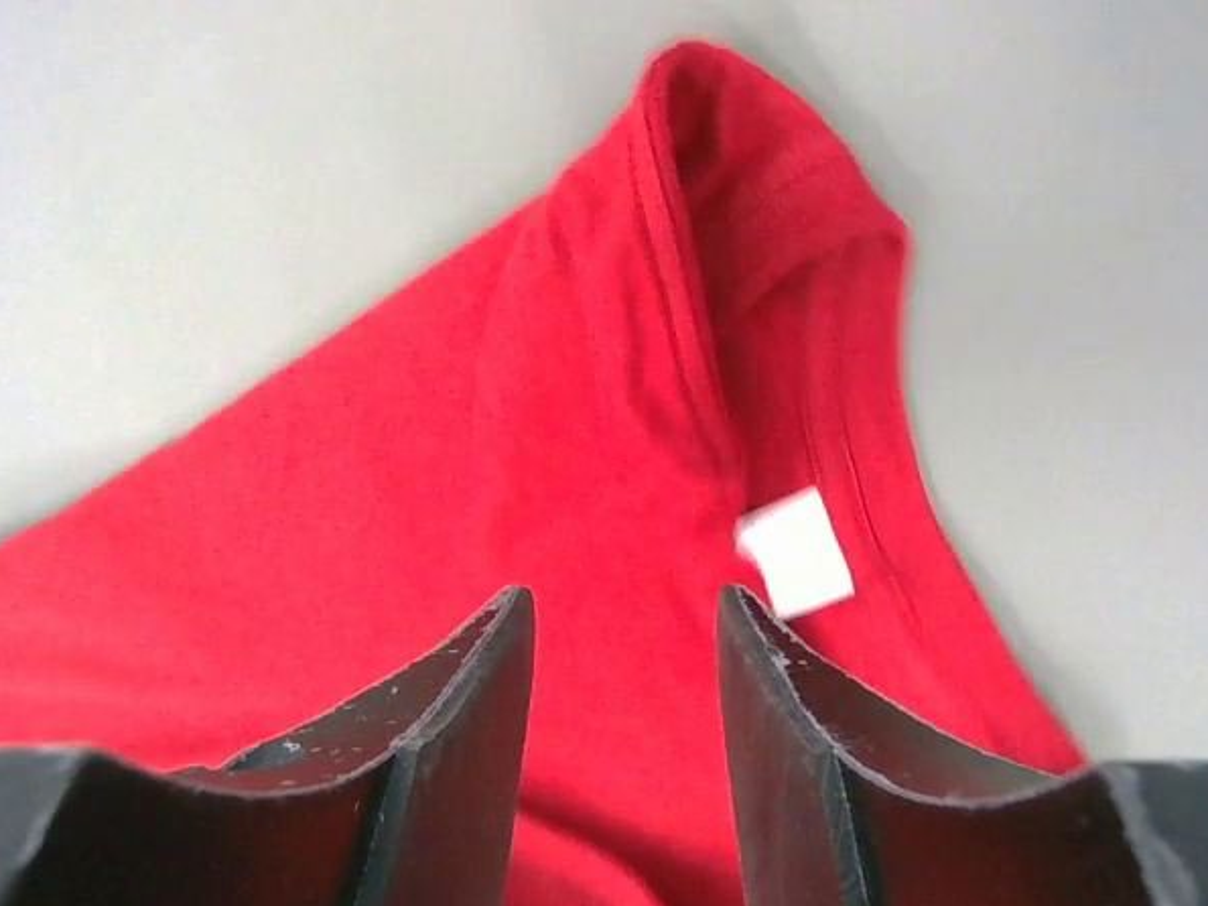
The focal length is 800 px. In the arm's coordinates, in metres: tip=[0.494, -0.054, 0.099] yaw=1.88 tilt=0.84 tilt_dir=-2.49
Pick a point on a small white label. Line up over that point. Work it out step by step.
Small white label: at (786, 537)
Where the gripper would land: (714, 547)
Offset right in the image ~ 0.018 m
Offset up in the image ~ 0.004 m
Image right, in the arm's axes = (cos(yaw), sin(yaw)) = (cos(1.88), sin(1.88)) = (-0.304, 0.953)
Image up, in the arm's axes = (-sin(yaw), cos(yaw)) = (-0.953, -0.304)
Move = offset right * image right + offset up * image up = 0.018 * (-0.304, 0.953) + 0.004 * (-0.953, -0.304) = (-0.009, 0.016) m
Target = tip + move = (0.494, -0.054) + (-0.009, 0.016) = (0.485, -0.038) m
Distance to move = sqrt((-0.009)**2 + 0.016**2) = 0.018 m
Lined up to begin with (within 0.02 m)? 0.018 < 0.02, so yes
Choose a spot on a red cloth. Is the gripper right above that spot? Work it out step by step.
Red cloth: at (658, 354)
Where the gripper would land: (714, 547)
Offset right in the image ~ -0.010 m
Offset up in the image ~ 0.050 m
Image right, in the arm's axes = (cos(yaw), sin(yaw)) = (cos(1.88), sin(1.88)) = (-0.304, 0.953)
Image up, in the arm's axes = (-sin(yaw), cos(yaw)) = (-0.953, -0.304)
Move = offset right * image right + offset up * image up = -0.010 * (-0.304, 0.953) + 0.050 * (-0.953, -0.304) = (-0.045, -0.025) m
Target = tip + move = (0.494, -0.054) + (-0.045, -0.025) = (0.449, -0.079) m
Distance to move = sqrt((-0.045)**2 + (-0.025)**2) = 0.051 m
Lined up (within 0.02 m)? 0.051 >= 0.02, so no
